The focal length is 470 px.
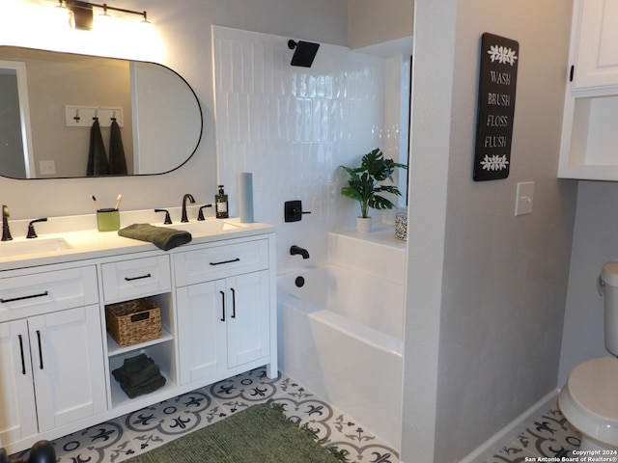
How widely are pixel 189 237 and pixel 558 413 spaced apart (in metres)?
2.02

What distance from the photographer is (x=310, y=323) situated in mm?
2494

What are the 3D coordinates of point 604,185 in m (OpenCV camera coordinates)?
(1.40, -0.22, 2.21)

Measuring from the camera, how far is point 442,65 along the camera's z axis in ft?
5.07

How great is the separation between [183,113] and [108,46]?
49 centimetres

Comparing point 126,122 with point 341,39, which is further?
point 341,39

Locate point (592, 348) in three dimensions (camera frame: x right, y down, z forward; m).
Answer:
(1.42, 0.59, 2.34)

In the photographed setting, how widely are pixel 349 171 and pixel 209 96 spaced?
1116 mm

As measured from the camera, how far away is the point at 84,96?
2.33 metres

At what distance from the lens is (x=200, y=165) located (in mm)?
2738

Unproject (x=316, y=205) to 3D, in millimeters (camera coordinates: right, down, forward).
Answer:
(52, -183, 3346)

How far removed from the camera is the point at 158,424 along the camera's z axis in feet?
7.45

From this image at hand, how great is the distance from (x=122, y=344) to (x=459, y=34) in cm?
190

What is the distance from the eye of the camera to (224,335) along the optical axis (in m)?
2.45

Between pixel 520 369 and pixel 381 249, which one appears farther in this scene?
pixel 381 249

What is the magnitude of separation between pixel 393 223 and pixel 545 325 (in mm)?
1586

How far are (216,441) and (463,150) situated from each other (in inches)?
65.1

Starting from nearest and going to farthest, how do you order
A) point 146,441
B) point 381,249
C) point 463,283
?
point 463,283 < point 146,441 < point 381,249

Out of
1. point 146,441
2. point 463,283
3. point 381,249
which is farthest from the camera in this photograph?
point 381,249

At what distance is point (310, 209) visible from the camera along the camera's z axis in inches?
131

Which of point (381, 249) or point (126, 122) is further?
point (381, 249)

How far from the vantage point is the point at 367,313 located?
315cm

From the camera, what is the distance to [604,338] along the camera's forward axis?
2070 millimetres
